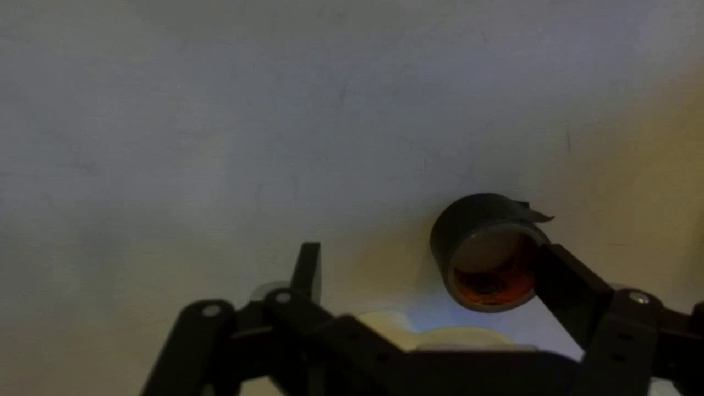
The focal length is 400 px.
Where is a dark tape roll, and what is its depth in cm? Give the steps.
Position in the image: (475, 240)
Endpoints: (470, 308), (501, 195)
Size in pixels = sqrt((501 - 470)^2 + (308 - 195)^2) = 117 px
Physical size: about 5.4 cm
Depth = focal length * physical size / size in pixels = 400 * 5.4 / 117 = 18.5 cm
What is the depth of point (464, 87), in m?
0.17
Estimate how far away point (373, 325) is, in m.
0.21
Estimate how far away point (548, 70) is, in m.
0.17
